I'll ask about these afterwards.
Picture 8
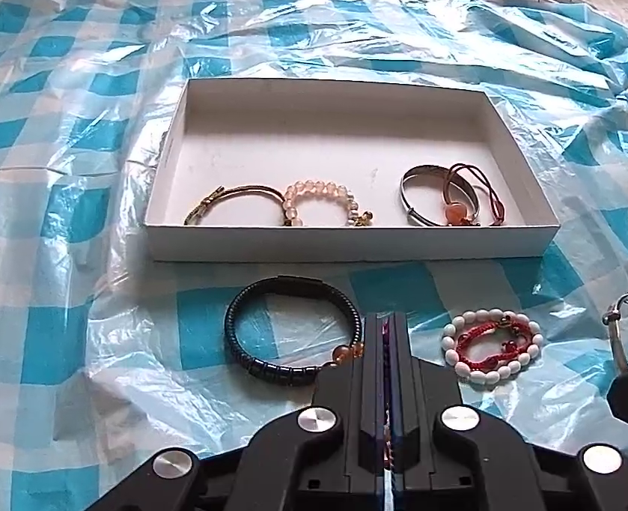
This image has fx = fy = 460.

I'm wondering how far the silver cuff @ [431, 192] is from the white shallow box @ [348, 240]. Around 11 centimeters, point to point.
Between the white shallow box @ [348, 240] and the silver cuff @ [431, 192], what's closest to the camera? The white shallow box is closer to the camera.
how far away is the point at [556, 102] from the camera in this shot 46 centimeters, roughly.
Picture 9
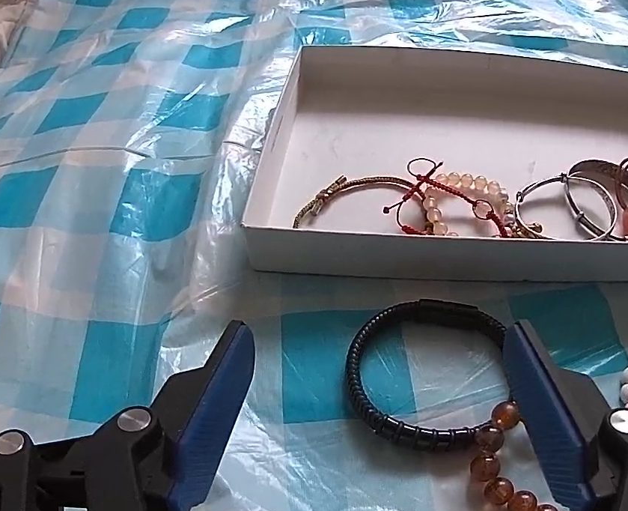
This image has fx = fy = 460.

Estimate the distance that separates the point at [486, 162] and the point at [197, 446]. Around 25 centimeters, point to point.
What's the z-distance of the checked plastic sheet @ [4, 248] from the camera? About 24 centimeters.
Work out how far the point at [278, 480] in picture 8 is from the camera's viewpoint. It's about 7 centimeters away.
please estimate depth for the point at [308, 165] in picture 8 It's roughly 37 centimeters from the lens.
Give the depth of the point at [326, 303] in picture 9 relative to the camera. The point at [326, 303] in picture 9 sits about 22 centimeters away.
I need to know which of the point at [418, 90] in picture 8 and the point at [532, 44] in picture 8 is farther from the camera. The point at [532, 44] in picture 8 is the farther one.
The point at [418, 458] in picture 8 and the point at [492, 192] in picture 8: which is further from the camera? The farther one is the point at [492, 192] in picture 8.
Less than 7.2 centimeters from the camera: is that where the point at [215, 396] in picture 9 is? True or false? False
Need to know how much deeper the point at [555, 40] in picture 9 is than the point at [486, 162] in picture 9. The point at [555, 40] in picture 9 is farther by 10 centimeters.
